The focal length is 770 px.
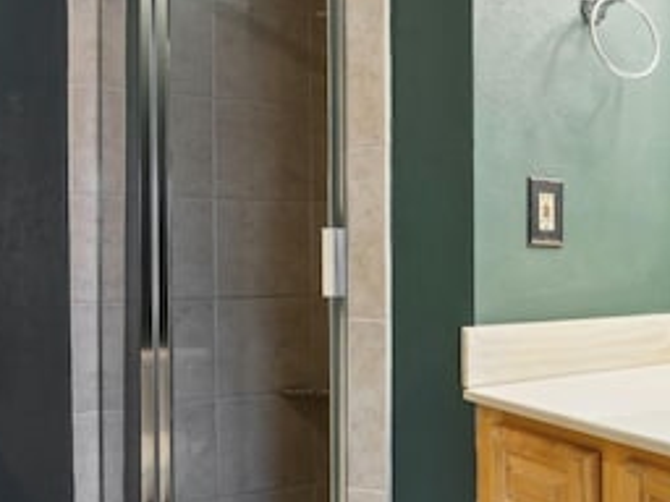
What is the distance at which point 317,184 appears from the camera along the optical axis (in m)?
1.83

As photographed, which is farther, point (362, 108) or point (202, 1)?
point (202, 1)

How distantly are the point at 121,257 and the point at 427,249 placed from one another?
1.24m

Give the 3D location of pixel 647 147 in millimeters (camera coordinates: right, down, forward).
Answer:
(641, -214, 1486)

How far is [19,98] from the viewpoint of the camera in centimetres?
242

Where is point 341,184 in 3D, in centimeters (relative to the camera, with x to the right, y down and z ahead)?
(2, -13, 151)

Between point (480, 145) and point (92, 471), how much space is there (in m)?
1.74

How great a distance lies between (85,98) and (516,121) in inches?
61.3

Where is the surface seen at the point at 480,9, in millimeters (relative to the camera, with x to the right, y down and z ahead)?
(249, -406, 1282)

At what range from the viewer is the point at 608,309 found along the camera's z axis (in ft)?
4.67

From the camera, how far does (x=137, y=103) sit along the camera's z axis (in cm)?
214

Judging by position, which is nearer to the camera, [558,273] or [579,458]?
[579,458]

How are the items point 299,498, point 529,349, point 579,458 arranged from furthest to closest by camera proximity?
1. point 299,498
2. point 529,349
3. point 579,458

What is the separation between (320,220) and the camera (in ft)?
5.98

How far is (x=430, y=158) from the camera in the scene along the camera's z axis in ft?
4.40

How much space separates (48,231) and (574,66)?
64.8 inches

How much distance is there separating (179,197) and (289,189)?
28cm

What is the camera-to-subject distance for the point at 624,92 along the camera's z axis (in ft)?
4.78

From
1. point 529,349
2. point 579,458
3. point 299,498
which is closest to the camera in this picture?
point 579,458

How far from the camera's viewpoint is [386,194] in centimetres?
139

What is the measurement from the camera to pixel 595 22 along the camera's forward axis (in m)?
1.40

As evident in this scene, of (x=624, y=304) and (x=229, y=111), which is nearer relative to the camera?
(x=624, y=304)

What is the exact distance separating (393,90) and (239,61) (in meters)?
0.86
